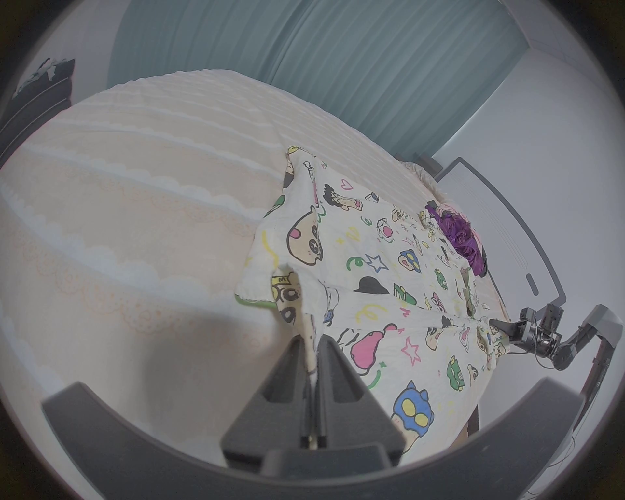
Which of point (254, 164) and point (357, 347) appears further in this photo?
point (254, 164)

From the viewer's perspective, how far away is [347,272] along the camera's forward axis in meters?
0.14

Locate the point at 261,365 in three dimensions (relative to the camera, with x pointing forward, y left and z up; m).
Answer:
(0.072, 0.025, -0.058)

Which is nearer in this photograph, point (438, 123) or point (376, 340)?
point (376, 340)

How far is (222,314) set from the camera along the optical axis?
0.08 m

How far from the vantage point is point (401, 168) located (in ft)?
2.98

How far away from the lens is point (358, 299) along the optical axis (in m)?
0.11

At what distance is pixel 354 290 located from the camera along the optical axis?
0.13 meters

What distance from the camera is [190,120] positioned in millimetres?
169

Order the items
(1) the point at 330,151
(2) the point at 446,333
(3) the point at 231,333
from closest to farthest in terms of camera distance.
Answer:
(3) the point at 231,333 → (2) the point at 446,333 → (1) the point at 330,151

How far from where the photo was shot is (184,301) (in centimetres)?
7.3

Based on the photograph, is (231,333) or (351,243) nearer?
(231,333)

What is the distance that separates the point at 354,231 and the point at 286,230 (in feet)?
0.31

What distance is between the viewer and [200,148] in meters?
0.15

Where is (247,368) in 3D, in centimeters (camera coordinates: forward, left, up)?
(6.9, 3.1, -5.8)

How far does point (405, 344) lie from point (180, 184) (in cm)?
22.3

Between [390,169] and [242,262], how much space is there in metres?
0.76

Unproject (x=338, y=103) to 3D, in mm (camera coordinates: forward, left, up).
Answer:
(1079, -215, 1172)

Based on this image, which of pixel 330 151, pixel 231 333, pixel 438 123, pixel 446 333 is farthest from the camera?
pixel 438 123

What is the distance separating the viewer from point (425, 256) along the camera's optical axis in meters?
0.28

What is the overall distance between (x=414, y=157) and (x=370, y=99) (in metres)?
0.85

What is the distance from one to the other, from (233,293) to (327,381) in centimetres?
6.7

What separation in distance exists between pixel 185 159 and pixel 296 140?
21.9 cm
